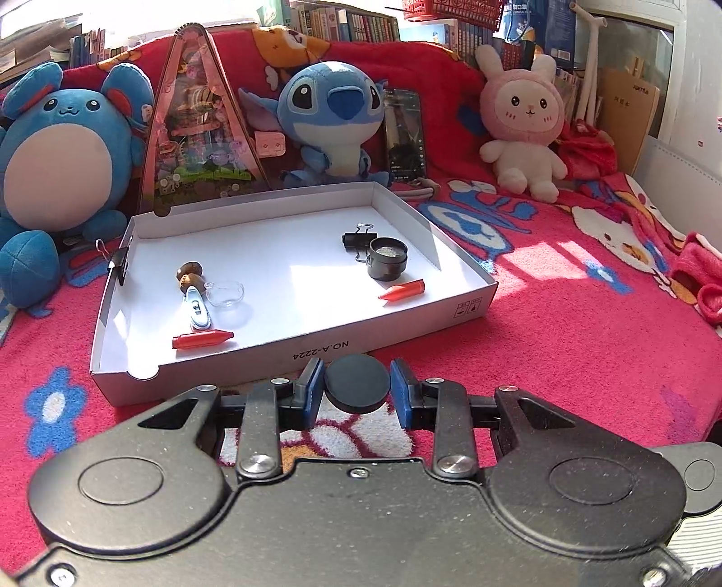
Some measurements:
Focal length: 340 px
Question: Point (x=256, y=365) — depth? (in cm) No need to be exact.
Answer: It's 19 cm away.

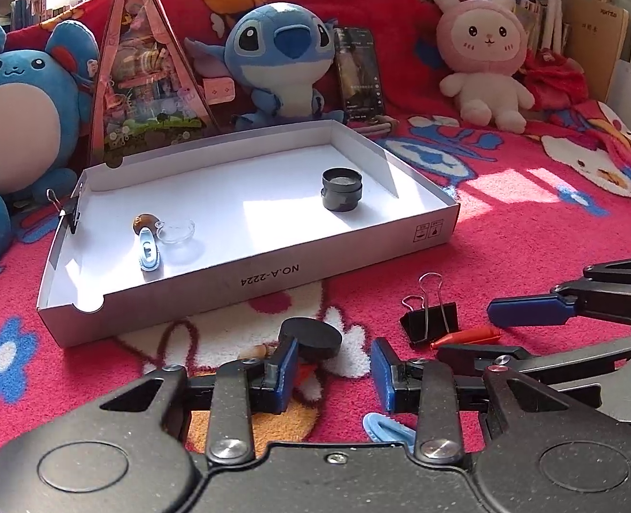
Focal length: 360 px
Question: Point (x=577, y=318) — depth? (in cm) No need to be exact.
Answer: It's 20 cm away.

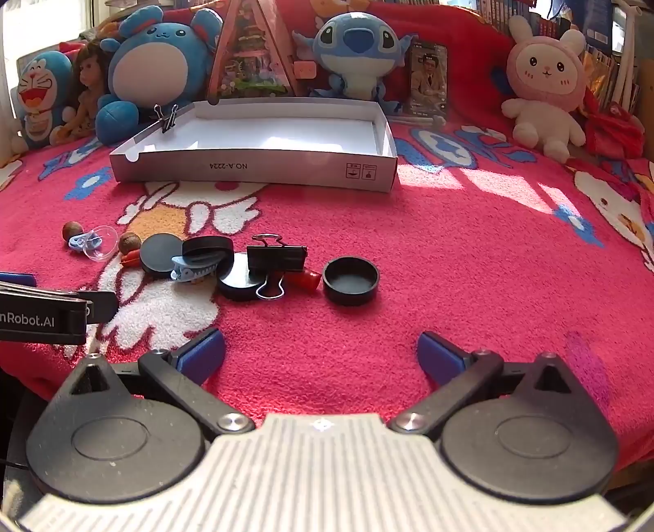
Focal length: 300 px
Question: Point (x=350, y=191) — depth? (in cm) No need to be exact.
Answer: It's 27 cm away.

